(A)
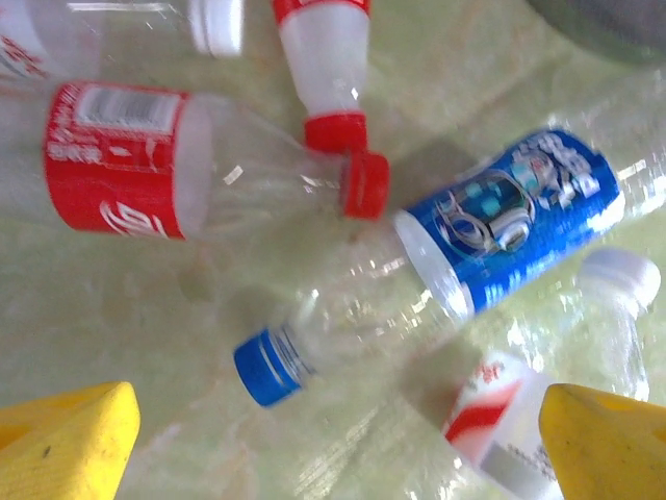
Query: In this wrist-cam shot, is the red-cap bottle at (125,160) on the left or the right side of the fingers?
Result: left
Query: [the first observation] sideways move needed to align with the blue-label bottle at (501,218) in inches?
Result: right 2.5 inches
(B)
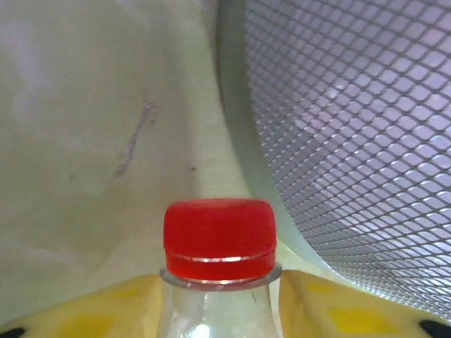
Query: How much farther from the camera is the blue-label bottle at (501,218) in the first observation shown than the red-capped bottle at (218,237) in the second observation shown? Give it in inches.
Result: 3.4 inches
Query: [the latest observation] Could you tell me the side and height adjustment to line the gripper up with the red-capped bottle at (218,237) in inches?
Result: left 0.0 inches / up 1.0 inches
